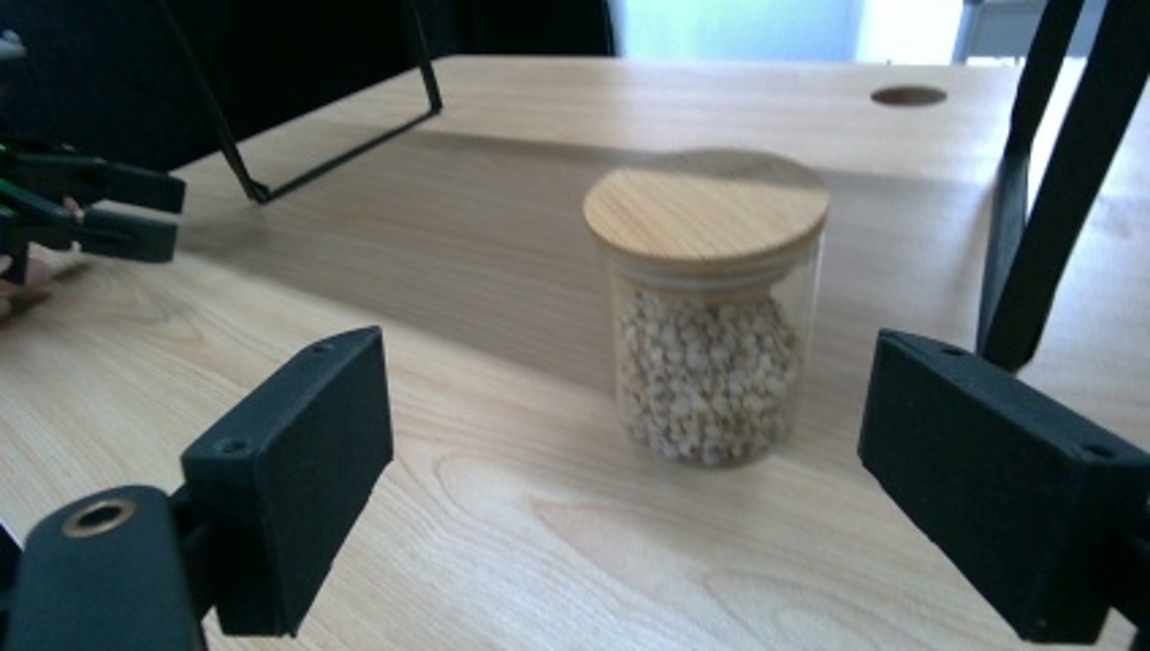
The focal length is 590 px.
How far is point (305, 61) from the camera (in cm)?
134.0
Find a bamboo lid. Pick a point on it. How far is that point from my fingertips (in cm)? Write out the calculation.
Where the fingertips would meet: pixel (619, 358), depth ≈ 11.2 cm
Bamboo lid: pixel (701, 210), depth ≈ 16.0 cm
Forward = object depth − fingertip depth = 16.0 − 11.2 = 4.8 cm
Right of the fingertips ≈ 2.6 cm
Down from the fingertips ≈ -3.8 cm
Distance = √(forward² + right² + down²) = √(4.8² + 2.6² + (-3.8)²) = 6.7 cm
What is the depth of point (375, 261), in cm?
33.9
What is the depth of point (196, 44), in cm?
115.5
